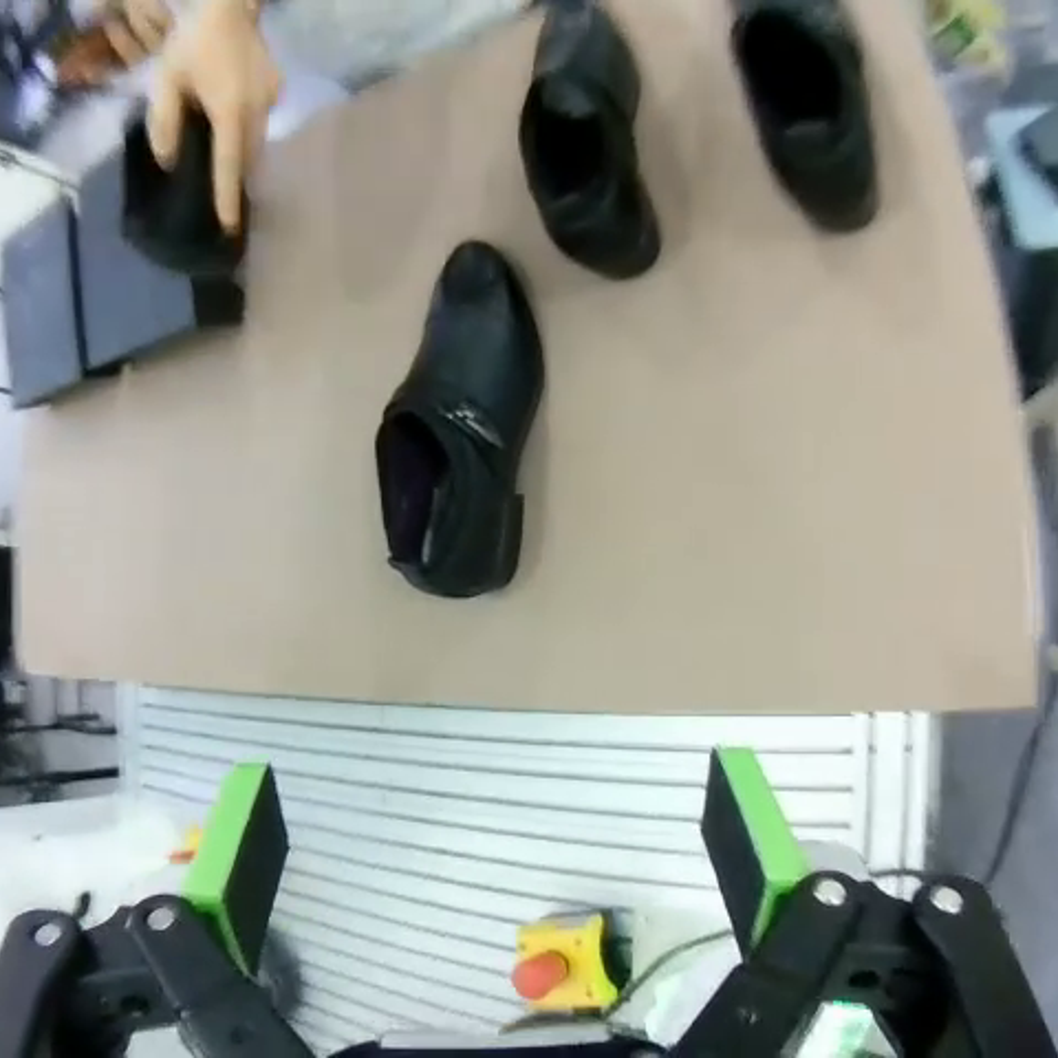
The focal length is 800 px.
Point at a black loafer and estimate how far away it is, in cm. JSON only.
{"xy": [452, 430], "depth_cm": 52.0}
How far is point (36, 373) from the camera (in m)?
0.910
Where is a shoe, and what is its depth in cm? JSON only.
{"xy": [585, 89], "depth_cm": 47.3}
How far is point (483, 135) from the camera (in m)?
0.625
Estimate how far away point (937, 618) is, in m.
0.420
